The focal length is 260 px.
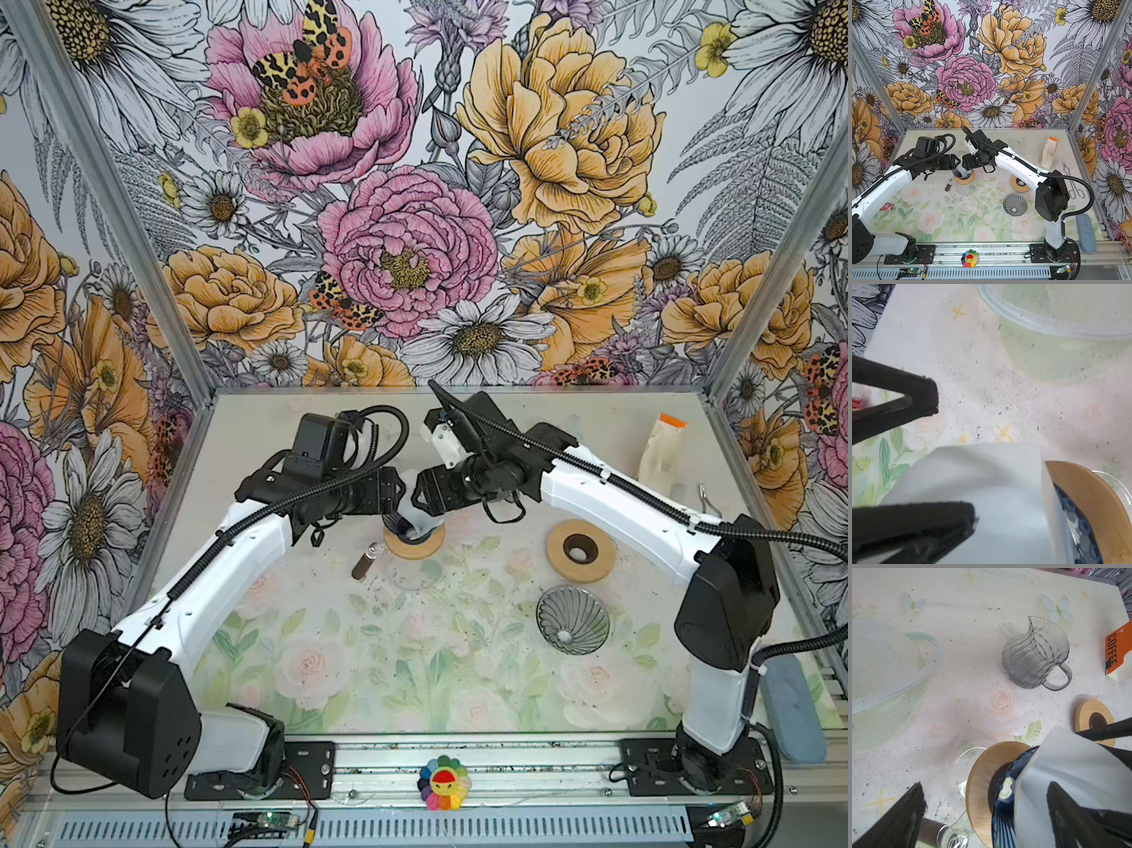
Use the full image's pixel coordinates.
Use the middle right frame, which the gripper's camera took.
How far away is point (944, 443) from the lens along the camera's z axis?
0.39 m

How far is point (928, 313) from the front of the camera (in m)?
0.44

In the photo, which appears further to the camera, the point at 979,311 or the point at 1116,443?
the point at 979,311

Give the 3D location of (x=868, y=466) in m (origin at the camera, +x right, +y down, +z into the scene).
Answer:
(-0.179, 0.063, 0.476)

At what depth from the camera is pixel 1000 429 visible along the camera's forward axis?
336 mm

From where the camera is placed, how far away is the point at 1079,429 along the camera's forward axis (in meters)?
0.27

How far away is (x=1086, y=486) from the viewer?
142mm

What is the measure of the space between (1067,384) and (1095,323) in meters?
0.07

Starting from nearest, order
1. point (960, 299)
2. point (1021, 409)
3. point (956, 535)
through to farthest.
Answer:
point (956, 535) → point (1021, 409) → point (960, 299)

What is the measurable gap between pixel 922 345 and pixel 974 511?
0.38 metres

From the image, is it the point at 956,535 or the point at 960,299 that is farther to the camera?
the point at 960,299

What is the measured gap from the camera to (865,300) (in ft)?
1.81

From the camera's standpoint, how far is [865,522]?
7.8 centimetres

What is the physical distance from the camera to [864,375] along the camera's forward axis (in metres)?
0.14

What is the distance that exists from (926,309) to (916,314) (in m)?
0.02

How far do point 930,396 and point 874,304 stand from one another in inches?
18.79

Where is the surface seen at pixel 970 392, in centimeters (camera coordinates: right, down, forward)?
(-2.4, -3.8, 37.4)
